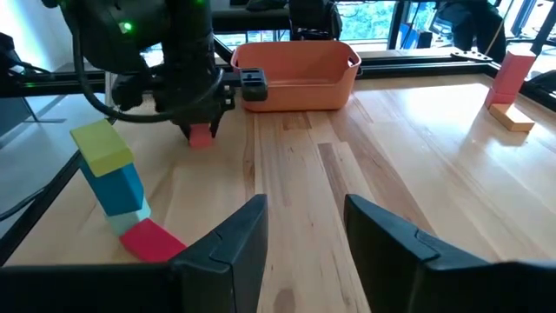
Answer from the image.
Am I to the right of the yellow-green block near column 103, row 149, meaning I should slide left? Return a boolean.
true
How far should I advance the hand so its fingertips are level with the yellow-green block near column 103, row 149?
10.6 cm along the approach axis.
